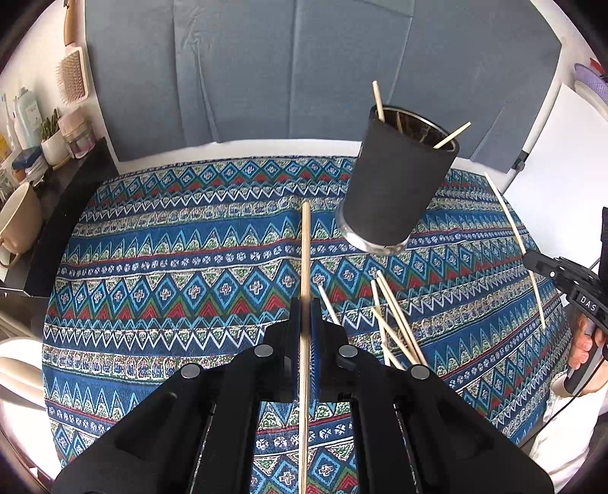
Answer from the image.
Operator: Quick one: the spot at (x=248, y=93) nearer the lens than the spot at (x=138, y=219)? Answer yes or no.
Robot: no
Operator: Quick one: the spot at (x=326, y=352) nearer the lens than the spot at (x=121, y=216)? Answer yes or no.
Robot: yes
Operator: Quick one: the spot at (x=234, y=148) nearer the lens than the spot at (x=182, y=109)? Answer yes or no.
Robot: no
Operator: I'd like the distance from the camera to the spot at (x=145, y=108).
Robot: roughly 0.309 meters
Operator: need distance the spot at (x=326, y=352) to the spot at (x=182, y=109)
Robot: roughly 0.456 meters
